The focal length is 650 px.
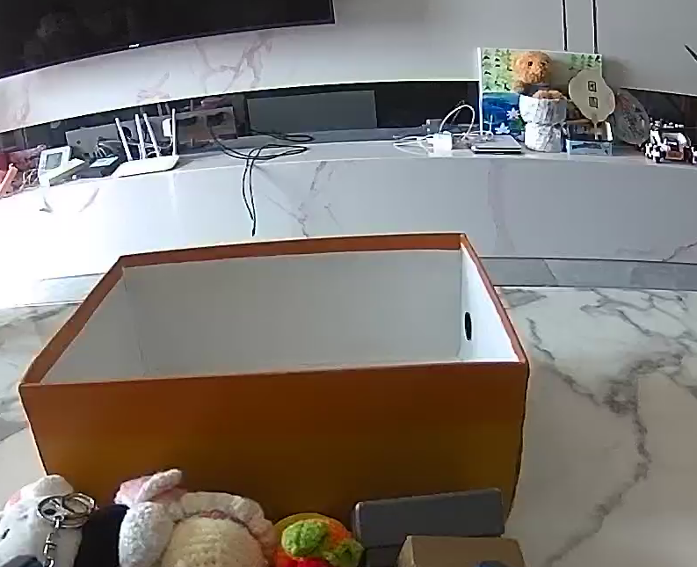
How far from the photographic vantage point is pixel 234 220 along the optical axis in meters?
1.955

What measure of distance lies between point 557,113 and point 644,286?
0.557 meters

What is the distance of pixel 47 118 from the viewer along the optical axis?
210.4 centimetres

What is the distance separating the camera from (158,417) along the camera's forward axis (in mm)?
370

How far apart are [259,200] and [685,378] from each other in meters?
1.519

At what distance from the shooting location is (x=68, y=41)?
189.2cm

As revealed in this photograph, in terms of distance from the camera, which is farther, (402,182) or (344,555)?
(402,182)

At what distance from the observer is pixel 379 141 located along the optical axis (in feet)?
6.760

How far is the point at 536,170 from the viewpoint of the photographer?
1839 millimetres

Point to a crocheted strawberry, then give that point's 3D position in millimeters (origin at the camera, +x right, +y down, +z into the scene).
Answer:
(316, 563), at (-14, 136, 301)

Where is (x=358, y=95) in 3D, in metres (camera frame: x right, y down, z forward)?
(0.042, -0.607, 2.061)

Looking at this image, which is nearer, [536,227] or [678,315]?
[678,315]

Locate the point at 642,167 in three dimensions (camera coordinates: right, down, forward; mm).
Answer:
(874, -372, 1804)

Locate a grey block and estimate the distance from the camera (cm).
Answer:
[431,519], 33.0 cm

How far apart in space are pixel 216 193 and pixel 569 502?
1.651 metres

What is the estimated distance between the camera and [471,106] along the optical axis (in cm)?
205.8

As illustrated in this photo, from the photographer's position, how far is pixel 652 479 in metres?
0.441

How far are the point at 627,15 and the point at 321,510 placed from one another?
2003mm

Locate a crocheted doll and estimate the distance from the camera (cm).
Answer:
(202,555), 29.5 cm

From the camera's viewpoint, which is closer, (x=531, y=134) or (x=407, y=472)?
(x=407, y=472)
